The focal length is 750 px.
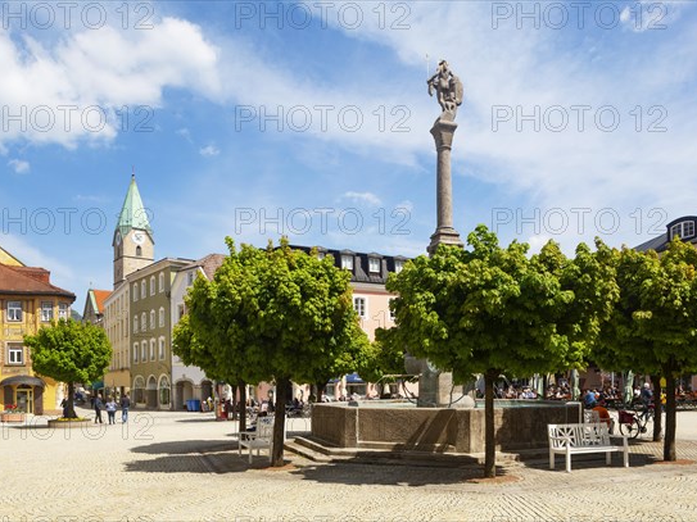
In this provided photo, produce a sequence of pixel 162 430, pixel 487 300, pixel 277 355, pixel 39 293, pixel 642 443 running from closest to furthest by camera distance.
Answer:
pixel 487 300 → pixel 277 355 → pixel 642 443 → pixel 162 430 → pixel 39 293

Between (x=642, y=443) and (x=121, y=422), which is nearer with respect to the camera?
(x=642, y=443)

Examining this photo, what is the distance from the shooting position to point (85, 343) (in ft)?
111

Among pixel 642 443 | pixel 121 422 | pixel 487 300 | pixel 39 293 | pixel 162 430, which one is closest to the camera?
pixel 487 300

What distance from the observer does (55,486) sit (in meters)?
14.8

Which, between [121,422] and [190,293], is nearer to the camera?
[190,293]

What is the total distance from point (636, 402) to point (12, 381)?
39.4m

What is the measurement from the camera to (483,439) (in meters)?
15.6

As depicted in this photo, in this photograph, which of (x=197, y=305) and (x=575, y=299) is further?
(x=197, y=305)

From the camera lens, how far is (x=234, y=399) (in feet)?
117

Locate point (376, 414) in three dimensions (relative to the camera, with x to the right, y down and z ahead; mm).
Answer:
(624, 3401, 16633)

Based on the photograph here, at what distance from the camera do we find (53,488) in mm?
14633

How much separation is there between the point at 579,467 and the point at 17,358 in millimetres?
46459

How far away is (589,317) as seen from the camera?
13.6 meters

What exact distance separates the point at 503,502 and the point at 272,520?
3.57 m

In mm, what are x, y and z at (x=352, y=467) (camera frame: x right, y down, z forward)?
(80, 4291, 15649)

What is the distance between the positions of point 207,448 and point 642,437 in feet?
41.1

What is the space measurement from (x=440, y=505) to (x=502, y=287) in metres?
3.75

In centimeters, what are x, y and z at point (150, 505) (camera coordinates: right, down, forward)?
(-319, 395, 1221)

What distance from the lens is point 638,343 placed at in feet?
52.1

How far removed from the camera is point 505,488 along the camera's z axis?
42.2 feet

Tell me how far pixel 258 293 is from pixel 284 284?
0.60 metres

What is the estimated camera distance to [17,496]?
13708mm
